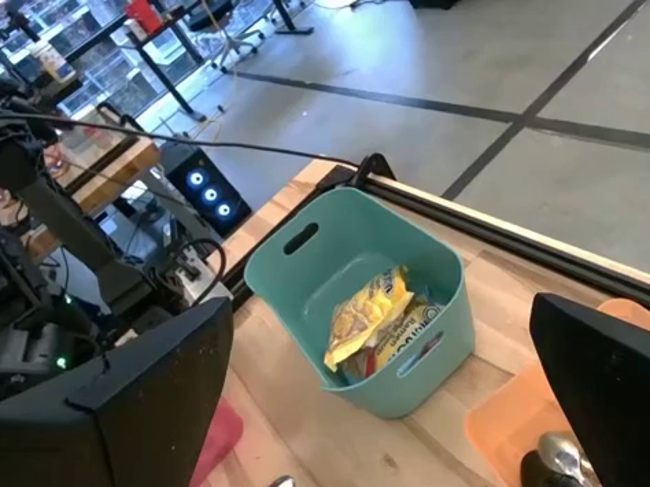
Prompt: Would shifting the metal spoon at 558,450 to the right, in the camera's view, reduce its clearance from the packet at 366,314?
Response: No.

Prompt: Knock the metal spoon at 558,450 into the packet at 366,314: which way does the packet at 366,314 go on camera, left or right?
Response: Left.

